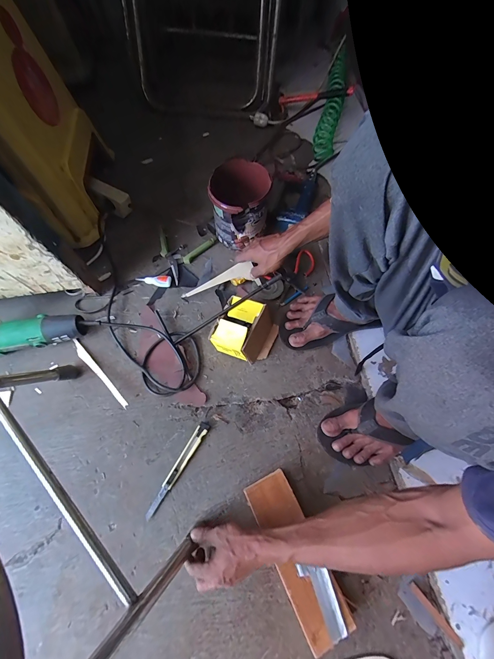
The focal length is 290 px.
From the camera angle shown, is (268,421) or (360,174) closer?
(360,174)

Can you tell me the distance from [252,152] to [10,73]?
0.601 meters

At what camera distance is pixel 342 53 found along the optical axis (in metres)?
1.028

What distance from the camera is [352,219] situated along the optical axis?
31.1 cm

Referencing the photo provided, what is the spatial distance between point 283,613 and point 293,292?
59.1 cm

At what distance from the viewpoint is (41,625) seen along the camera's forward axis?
45.4 cm

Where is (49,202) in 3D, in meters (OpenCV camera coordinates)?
(-0.440, -0.282, 0.638)

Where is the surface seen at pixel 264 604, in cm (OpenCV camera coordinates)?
(2.8, 44.6, 46.4)

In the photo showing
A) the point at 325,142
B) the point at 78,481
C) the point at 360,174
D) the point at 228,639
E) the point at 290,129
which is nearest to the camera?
the point at 360,174

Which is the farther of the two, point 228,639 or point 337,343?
point 337,343

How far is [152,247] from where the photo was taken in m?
0.761

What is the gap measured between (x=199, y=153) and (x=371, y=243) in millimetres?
830

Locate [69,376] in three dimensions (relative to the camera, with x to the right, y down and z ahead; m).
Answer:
(-0.364, 0.095, 0.586)

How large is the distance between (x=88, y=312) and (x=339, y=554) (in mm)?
650

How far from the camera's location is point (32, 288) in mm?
607

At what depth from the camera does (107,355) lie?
62.6 cm

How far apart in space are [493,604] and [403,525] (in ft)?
1.072

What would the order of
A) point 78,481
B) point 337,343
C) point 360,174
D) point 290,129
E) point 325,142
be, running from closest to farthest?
point 360,174 → point 78,481 → point 337,343 → point 325,142 → point 290,129

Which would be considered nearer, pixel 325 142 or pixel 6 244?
pixel 6 244

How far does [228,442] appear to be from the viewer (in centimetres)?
55.9

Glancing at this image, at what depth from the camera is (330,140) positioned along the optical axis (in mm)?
854

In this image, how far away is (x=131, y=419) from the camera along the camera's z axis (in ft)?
1.878

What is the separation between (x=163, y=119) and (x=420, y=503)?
1189mm
